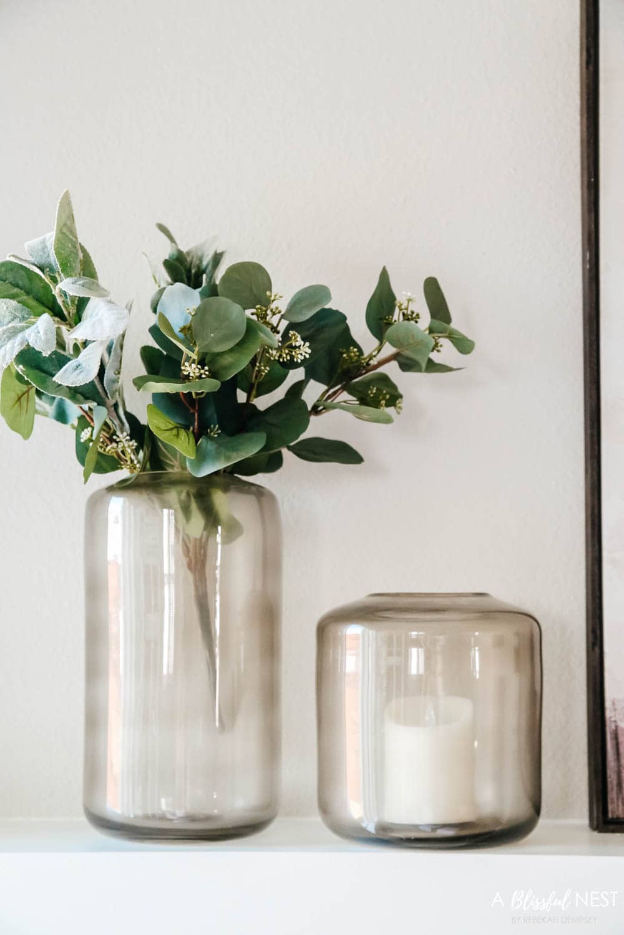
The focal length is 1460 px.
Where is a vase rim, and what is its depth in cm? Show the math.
Location: (429, 594)
Edges: (367, 594), (489, 594)
Span in the image = 489 − 367 = 122 px
Real span ≈ 10.6 cm
Depth = focal length × real span ÷ span in the image = 1460 × 10.6 ÷ 122 = 126.9 cm
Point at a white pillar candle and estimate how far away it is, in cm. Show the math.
Location: (429, 760)
Edges: (429, 695), (429, 824)
Span in the image = 824 − 695 = 129 px
Real span ≈ 10.5 cm
Depth = focal length × real span ÷ span in the image = 1460 × 10.5 ÷ 129 = 118.8 cm
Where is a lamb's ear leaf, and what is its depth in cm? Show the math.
Location: (67, 239)
Edges: (63, 192), (70, 275)
Span in the image = √((70 − 63)² + (275 − 192)²) = 83 px
Real span ≈ 6.7 cm
Depth = focal length × real span ÷ span in the image = 1460 × 6.7 ÷ 83 = 117.9 cm
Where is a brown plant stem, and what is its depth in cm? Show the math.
Location: (204, 609)
Edges: (193, 537), (219, 731)
Span in the image = √((219 − 193)² + (731 − 537)²) = 196 px
Real span ≈ 16.7 cm
Depth = focal length × real span ÷ span in the image = 1460 × 16.7 ÷ 196 = 124.4 cm
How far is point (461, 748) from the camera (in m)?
1.20
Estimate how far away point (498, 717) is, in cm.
123.5
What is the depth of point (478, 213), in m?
1.41
